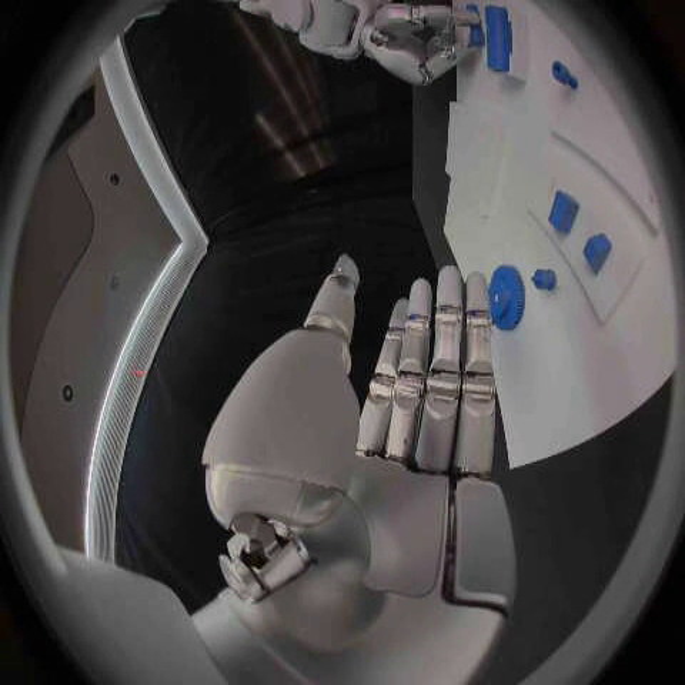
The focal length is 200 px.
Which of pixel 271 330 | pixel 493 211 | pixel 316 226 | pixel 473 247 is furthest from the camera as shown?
pixel 316 226

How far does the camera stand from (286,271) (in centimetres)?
111.6

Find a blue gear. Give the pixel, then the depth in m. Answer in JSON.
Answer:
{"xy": [505, 298], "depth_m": 0.162}

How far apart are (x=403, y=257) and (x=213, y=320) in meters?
1.216

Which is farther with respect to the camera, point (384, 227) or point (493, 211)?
point (384, 227)

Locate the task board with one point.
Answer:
(571, 358)

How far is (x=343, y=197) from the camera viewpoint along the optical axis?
128.3 cm

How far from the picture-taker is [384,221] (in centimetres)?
113.1

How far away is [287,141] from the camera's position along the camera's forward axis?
1.014m

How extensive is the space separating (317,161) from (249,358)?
3.729 ft

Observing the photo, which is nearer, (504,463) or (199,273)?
(504,463)

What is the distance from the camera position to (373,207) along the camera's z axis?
1217 millimetres

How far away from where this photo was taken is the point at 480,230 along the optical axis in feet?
0.702

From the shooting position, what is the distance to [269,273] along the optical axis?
115.1cm

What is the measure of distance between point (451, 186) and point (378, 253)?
30.11 inches

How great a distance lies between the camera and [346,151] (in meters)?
1.043

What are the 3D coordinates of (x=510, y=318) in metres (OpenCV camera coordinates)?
(0.181, -0.020, 0.161)

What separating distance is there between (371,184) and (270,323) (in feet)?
3.365

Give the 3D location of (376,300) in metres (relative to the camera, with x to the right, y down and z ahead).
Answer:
(0.154, -0.160, 0.895)
